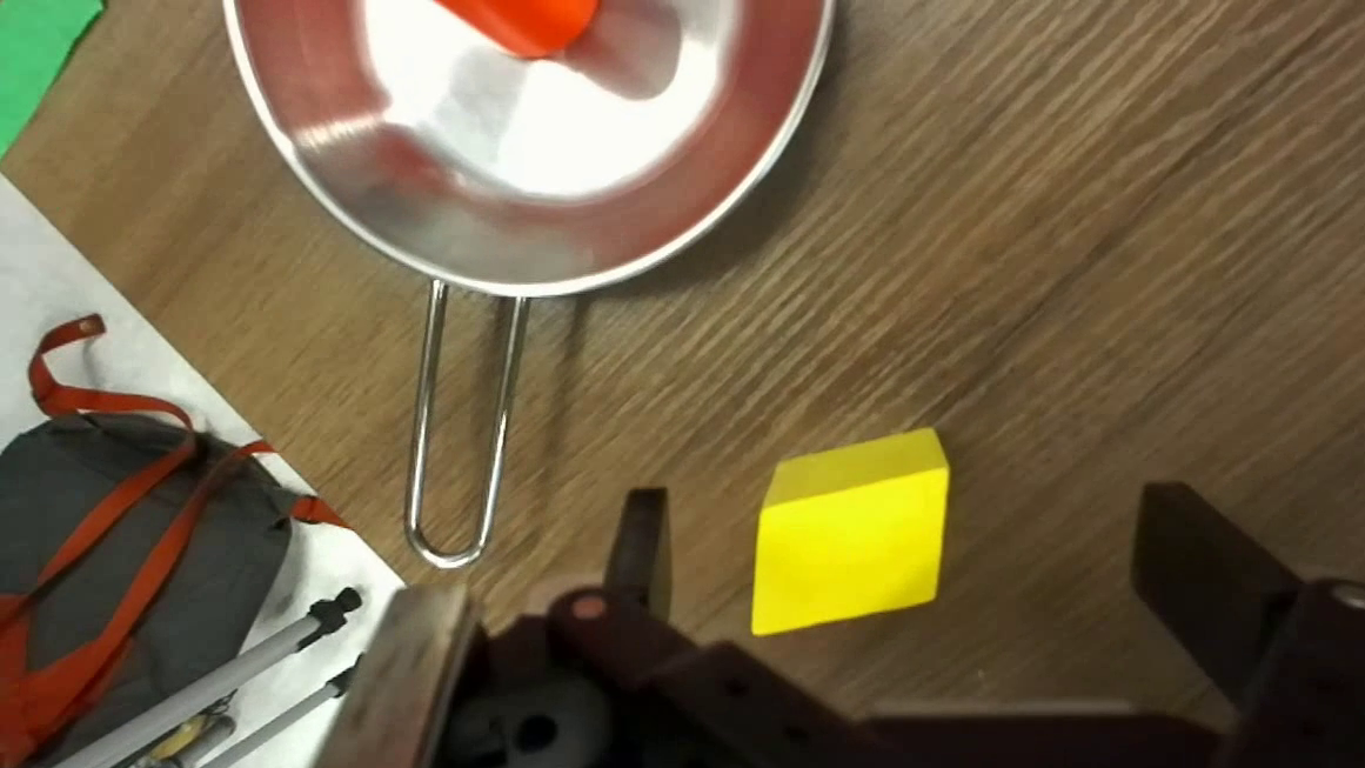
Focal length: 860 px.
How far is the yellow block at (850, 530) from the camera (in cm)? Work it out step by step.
Real size: about 4.1 cm
Opposite edges: (757, 549), (944, 512)
Apparent size = sqrt((944 - 757)^2 + (549 - 512)^2) = 191 px
Distance from the camera = focal length * real size / apparent size = 860 * 4.1 / 191 = 18.5 cm
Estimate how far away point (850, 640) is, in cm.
22.7
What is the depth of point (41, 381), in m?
0.987
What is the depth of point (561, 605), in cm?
11.5
